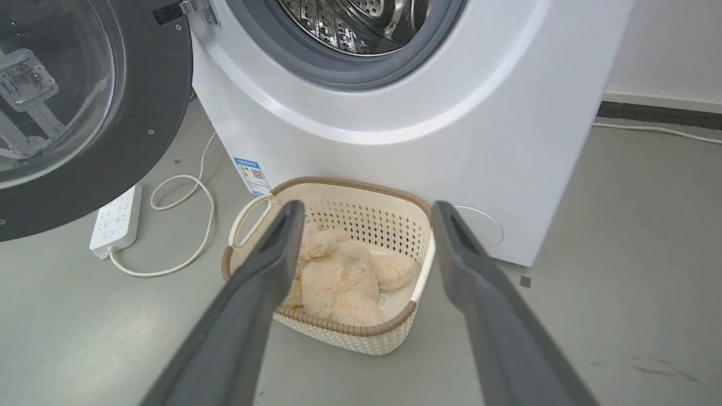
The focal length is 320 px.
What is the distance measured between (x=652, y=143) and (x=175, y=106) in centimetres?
99.2

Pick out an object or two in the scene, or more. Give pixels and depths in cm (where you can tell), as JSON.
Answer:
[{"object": "looped cable", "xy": [212, 210]}, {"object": "white power strip", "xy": [116, 220], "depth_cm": 77.4}, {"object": "door", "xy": [151, 90], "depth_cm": 42.9}]

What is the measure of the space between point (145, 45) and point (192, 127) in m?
0.78

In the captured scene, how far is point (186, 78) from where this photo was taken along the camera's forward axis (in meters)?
0.46

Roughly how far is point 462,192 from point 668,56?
633 mm

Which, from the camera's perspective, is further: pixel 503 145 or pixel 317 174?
pixel 317 174

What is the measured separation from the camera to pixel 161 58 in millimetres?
422

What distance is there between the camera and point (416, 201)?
505 mm

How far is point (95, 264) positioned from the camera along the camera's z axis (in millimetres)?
725

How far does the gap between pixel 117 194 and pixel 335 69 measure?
0.37 m

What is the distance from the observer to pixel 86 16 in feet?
1.14

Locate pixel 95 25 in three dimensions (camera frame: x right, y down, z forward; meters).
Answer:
(-0.315, -0.210, 0.356)

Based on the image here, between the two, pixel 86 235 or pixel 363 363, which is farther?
pixel 86 235

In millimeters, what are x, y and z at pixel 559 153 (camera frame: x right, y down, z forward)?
(228, -57, 363)

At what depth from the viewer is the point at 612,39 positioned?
0.27 m

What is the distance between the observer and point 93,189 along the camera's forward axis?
43.3 cm

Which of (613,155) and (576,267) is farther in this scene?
(613,155)

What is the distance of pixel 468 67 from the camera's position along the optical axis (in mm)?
355
